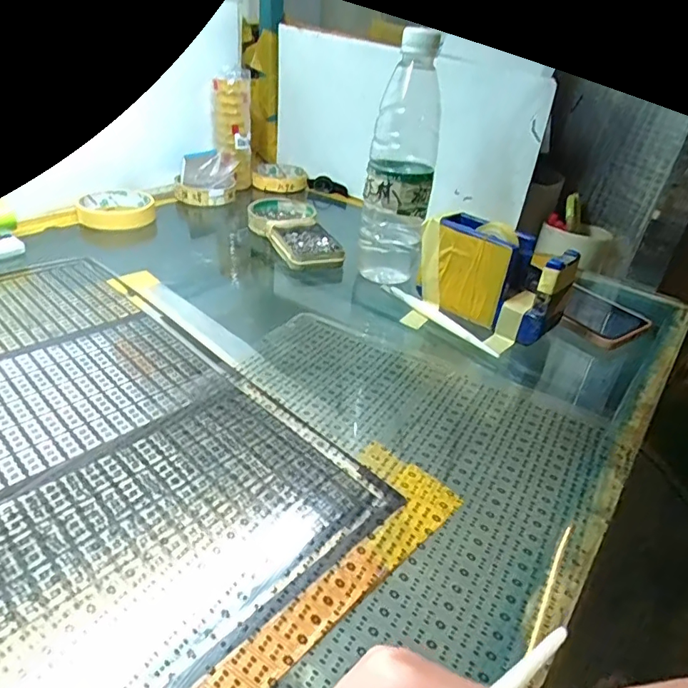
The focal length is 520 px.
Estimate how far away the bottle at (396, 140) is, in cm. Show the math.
Edge pixels: (423, 27), (383, 284)
Physical size ≈ 24.8 cm
Size in the image = √((423 - 383)² + (284 - 27)²) = 260 px
Distance from the camera = focal length · physical size / size in the image = 520 · 24.8 / 260 = 49.6 cm
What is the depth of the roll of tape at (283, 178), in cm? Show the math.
Edge pixels: (251, 177), (307, 180)
Physical size ≈ 8.8 cm
Size in the image = √((307 - 251)² + (180 - 177)²) = 56 px
Distance from the camera = focal length · physical size / size in the image = 520 · 8.8 / 56 = 81.7 cm
